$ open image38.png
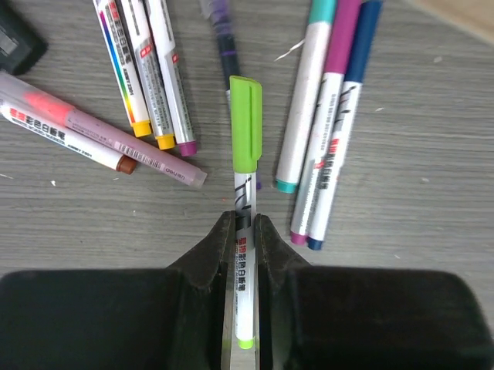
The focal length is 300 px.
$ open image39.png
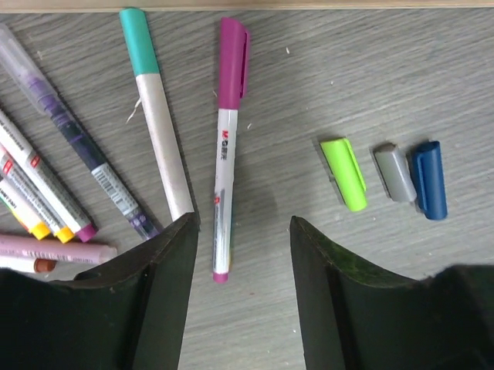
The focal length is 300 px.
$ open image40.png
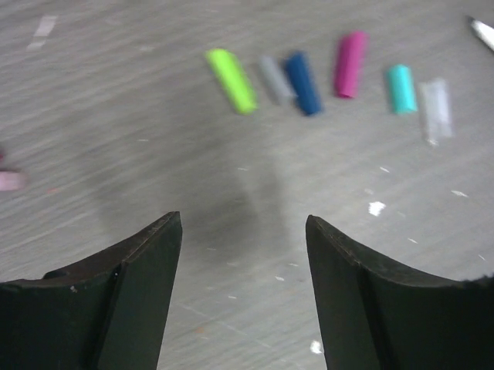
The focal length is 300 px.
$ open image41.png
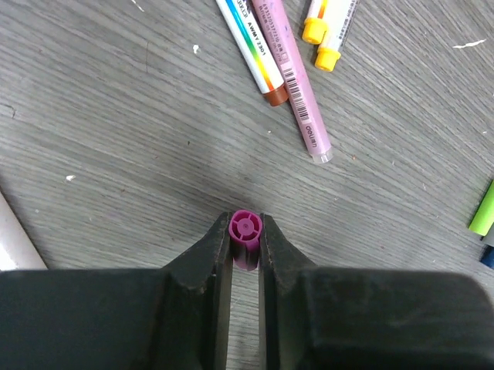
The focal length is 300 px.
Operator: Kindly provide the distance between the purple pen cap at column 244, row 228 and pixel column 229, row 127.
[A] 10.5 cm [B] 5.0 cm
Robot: B
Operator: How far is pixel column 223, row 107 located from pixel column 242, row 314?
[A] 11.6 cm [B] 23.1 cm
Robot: A
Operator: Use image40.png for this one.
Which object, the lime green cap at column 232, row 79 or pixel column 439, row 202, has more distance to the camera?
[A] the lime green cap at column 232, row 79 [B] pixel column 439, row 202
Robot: B
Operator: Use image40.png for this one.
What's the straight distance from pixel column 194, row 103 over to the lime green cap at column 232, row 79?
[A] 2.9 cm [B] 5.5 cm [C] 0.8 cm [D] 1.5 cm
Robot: A
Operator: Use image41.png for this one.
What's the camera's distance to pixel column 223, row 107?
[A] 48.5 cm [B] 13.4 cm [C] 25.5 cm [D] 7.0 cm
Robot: B
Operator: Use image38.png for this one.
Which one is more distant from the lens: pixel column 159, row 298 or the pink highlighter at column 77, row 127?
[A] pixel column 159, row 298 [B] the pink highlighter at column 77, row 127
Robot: B
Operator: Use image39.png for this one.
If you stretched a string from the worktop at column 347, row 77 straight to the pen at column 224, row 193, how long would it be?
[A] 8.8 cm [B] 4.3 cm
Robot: A
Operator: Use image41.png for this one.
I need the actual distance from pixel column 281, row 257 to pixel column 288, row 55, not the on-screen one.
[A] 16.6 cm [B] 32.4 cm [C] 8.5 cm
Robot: C
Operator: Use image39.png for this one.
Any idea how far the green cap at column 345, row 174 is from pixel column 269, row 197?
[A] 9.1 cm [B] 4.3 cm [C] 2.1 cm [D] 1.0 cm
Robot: B
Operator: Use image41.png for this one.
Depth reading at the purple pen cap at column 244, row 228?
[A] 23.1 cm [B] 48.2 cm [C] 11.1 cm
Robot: C
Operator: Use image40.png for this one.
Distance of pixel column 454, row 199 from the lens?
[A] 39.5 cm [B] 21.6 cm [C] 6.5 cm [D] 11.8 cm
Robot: B
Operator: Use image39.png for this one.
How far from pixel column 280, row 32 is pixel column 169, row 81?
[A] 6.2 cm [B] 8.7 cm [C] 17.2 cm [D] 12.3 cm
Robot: A
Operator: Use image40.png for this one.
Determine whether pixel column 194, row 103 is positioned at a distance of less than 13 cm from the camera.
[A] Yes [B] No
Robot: B
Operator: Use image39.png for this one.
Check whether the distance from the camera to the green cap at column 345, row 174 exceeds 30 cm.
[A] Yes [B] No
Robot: B
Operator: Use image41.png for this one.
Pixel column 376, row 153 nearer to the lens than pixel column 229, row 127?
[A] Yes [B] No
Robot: B
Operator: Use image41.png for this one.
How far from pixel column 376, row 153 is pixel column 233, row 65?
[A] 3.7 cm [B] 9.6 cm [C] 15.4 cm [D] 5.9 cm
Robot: B
